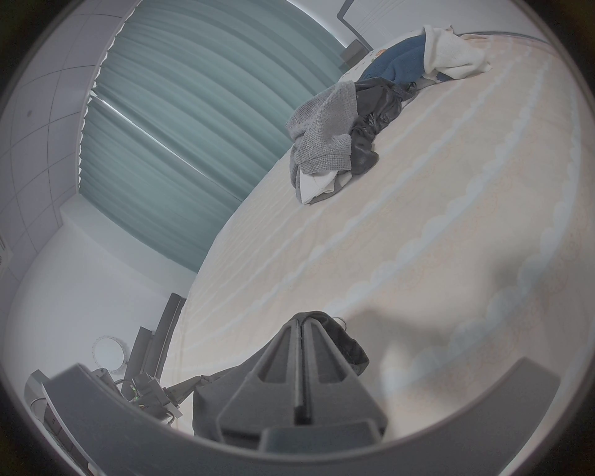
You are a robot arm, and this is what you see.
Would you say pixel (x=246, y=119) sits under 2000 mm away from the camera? yes
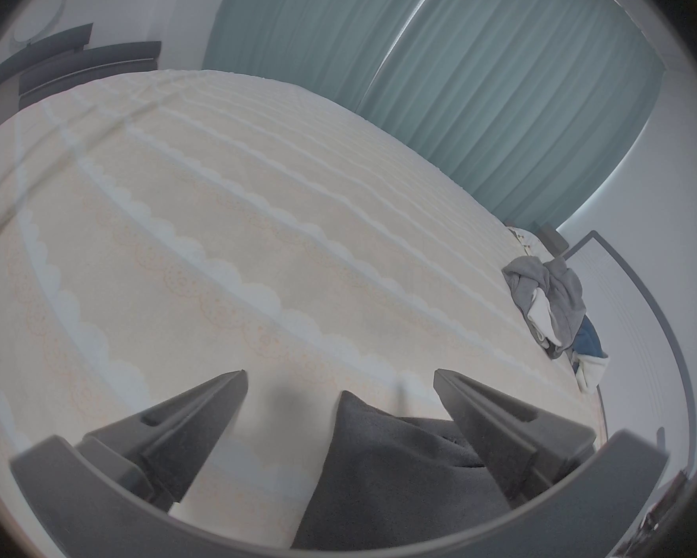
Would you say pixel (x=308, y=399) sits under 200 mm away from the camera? yes
